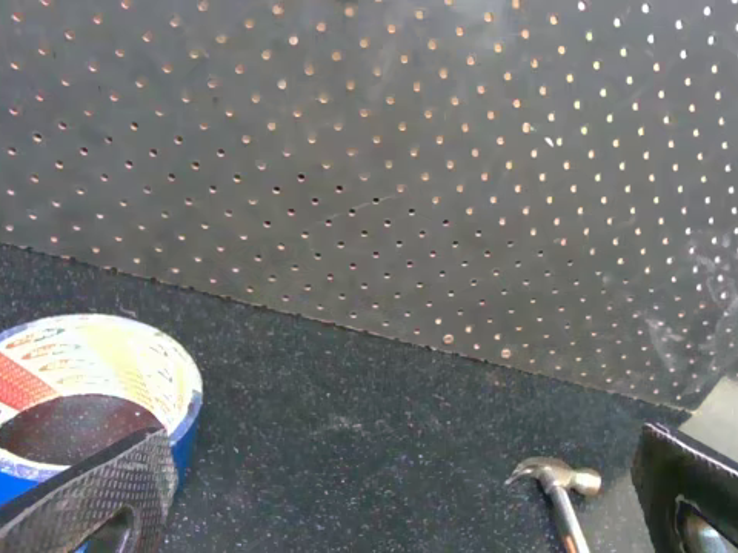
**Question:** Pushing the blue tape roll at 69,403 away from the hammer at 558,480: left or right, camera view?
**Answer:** Left

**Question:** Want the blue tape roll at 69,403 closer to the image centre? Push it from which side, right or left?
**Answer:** Left

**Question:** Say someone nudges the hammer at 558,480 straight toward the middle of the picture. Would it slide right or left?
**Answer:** Left

